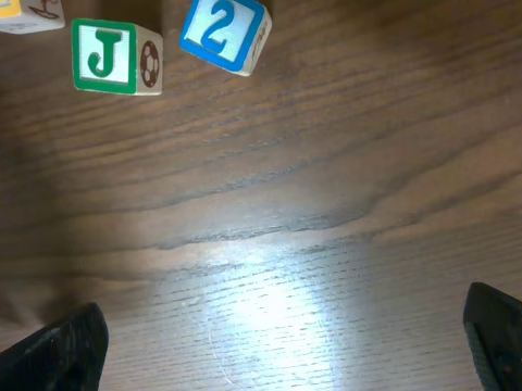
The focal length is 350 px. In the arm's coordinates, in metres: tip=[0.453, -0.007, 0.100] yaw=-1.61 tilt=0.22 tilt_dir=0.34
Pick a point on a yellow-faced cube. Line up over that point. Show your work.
Yellow-faced cube: at (14, 16)
Where the gripper would land: (290, 213)
Gap right in the image ≈ -0.122 m
Gap up in the image ≈ 0.096 m
Image right, in the arm's axes = (cos(yaw), sin(yaw)) = (cos(-1.61), sin(-1.61)) = (-0.039, -0.999)
Image up, in the arm's axes = (-sin(yaw), cos(yaw)) = (0.999, -0.039)
Move = gap right × image right + gap up × image up = -0.122 × (-0.039, -0.999) + 0.096 × (0.999, -0.039) = (0.101, 0.118) m
Target = tip + move = (0.453, -0.007) + (0.101, 0.118) = (0.554, 0.111) m
Length of the move = √(0.101² + 0.118²) = 0.155 m
Lined up to begin with (within 0.02 m)? 0.155 ≥ 0.02, so no
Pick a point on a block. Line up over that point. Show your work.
Block: at (116, 48)
Where the gripper would land: (290, 213)
Gap right in the image ≈ -0.075 m
Gap up in the image ≈ 0.083 m
Image right, in the arm's axes = (cos(yaw), sin(yaw)) = (cos(-1.61), sin(-1.61)) = (-0.039, -0.999)
Image up, in the arm's axes = (-sin(yaw), cos(yaw)) = (0.999, -0.039)
Move = gap right × image right + gap up × image up = -0.075 × (-0.039, -0.999) + 0.083 × (0.999, -0.039) = (0.086, 0.072) m
Target = tip + move = (0.453, -0.007) + (0.086, 0.072) = (0.539, 0.065) m
Length of the move = √(0.086² + 0.072²) = 0.112 m
Lined up to begin with (within 0.02 m)? 0.112 ≥ 0.02, so no
